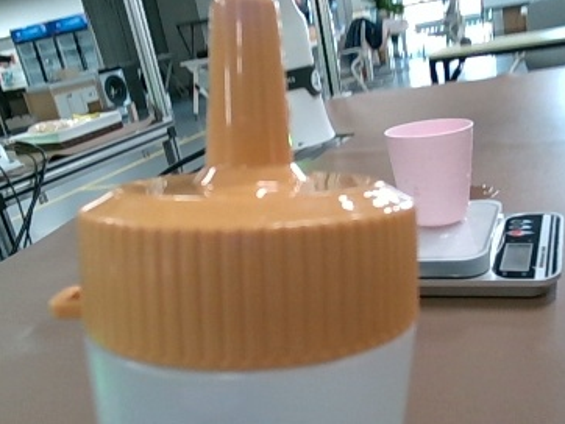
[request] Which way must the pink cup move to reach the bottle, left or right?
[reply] Left.
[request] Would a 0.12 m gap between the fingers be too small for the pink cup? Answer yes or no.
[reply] No.
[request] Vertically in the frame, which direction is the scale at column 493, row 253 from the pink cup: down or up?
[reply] Down.
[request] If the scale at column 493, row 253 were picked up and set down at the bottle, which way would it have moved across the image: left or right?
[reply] Left.
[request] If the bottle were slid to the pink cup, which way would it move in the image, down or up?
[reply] Up.
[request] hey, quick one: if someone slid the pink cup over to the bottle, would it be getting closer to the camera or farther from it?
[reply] Closer.
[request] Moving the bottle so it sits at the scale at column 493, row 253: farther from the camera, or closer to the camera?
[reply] Farther.
